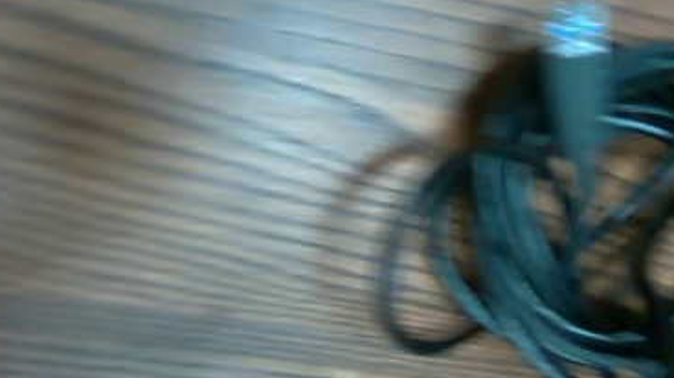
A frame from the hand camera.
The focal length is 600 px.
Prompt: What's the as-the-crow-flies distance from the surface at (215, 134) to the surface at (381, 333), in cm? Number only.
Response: 7.5

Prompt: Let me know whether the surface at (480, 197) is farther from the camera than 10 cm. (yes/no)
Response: yes

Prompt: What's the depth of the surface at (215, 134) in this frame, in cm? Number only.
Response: 15.9

